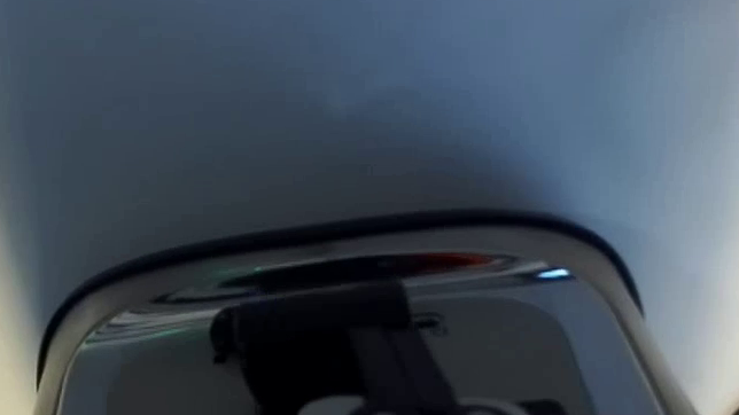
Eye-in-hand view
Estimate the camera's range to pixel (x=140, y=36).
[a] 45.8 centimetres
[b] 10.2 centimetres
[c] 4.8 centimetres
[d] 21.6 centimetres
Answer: d
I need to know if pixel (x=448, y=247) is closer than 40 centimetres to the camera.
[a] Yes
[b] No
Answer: a
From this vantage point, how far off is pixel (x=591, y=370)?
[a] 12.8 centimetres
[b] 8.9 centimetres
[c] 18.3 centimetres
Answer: c
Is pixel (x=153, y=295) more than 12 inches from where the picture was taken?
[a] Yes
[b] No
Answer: b
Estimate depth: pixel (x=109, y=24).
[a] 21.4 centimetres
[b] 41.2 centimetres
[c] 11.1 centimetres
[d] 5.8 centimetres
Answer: a
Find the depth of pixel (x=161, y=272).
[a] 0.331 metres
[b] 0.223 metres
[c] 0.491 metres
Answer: b
